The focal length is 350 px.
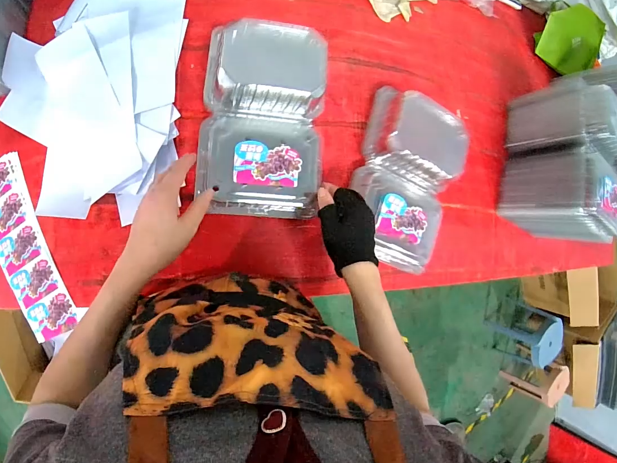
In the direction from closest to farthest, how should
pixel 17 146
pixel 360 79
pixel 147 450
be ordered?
pixel 147 450 < pixel 17 146 < pixel 360 79

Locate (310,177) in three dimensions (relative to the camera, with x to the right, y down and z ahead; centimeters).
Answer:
(0.3, -7.7, 49.0)

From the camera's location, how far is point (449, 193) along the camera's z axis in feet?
2.185

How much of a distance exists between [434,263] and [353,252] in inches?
11.18

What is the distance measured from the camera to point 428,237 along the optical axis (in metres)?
0.591

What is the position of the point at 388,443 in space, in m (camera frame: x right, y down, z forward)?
(0.059, 0.143, 0.201)

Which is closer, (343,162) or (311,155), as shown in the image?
(311,155)

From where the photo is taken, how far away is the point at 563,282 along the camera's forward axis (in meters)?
1.882

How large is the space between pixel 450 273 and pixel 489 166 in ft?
0.889

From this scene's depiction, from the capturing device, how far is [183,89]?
0.508m

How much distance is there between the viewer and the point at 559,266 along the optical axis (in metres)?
0.834

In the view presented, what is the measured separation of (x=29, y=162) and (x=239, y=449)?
1.816ft

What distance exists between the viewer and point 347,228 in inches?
17.94

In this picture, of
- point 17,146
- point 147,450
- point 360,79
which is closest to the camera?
point 147,450

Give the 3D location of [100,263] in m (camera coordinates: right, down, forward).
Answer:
(-0.324, 0.045, 0.467)

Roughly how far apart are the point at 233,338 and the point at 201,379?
0.148 ft

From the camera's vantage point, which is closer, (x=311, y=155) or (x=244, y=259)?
(x=311, y=155)

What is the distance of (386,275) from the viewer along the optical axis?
0.630 meters

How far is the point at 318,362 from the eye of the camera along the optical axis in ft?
0.809

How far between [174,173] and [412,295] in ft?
5.444

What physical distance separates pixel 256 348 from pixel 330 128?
44.4cm

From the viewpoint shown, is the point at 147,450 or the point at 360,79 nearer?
the point at 147,450

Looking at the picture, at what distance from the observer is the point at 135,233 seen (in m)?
0.355
